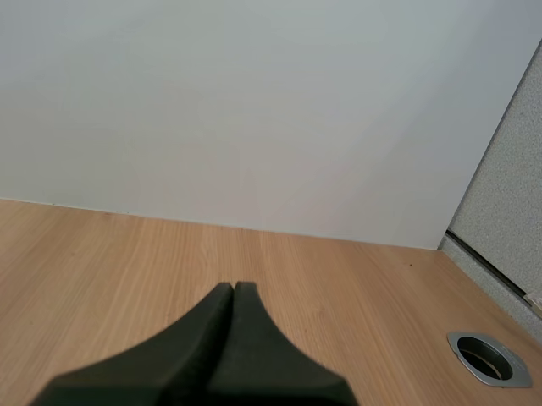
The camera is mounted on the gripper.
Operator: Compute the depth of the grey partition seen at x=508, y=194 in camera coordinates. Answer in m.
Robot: 0.451
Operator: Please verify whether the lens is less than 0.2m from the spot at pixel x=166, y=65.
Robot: no
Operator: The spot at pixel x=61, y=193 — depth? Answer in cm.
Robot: 43.7
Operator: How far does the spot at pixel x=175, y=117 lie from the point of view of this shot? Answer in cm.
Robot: 40.9
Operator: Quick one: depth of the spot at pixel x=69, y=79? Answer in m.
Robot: 0.373
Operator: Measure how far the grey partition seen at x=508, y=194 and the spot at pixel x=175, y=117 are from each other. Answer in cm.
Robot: 46.1
